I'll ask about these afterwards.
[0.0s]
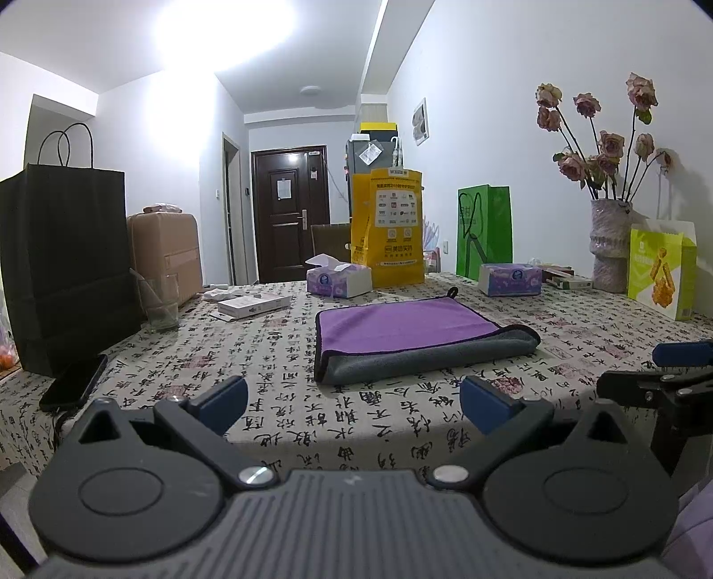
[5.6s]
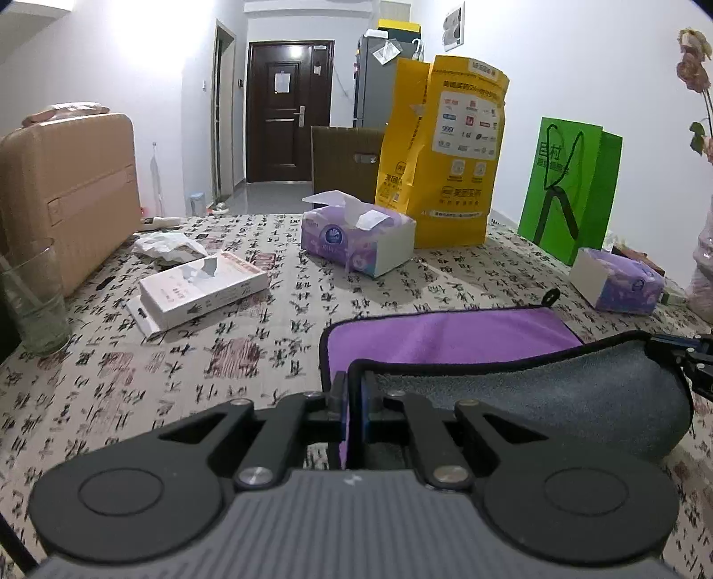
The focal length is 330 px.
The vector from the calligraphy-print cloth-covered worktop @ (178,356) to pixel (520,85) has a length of 160.8cm.
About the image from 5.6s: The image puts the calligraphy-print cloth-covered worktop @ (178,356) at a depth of 26.1cm.
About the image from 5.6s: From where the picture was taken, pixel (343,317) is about 33.5cm away.
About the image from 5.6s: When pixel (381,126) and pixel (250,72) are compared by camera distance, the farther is pixel (250,72).
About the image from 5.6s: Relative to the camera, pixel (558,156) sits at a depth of 50.5cm.
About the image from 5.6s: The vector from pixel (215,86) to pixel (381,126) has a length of 178.6cm.
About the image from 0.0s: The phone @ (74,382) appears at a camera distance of 31.0cm.
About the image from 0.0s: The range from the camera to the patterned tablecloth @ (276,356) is 43.6cm.
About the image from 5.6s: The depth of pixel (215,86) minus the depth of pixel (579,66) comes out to 196.1cm.
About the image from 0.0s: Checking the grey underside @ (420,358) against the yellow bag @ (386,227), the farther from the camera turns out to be the yellow bag.
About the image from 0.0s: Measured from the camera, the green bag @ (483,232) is 84.0cm away.
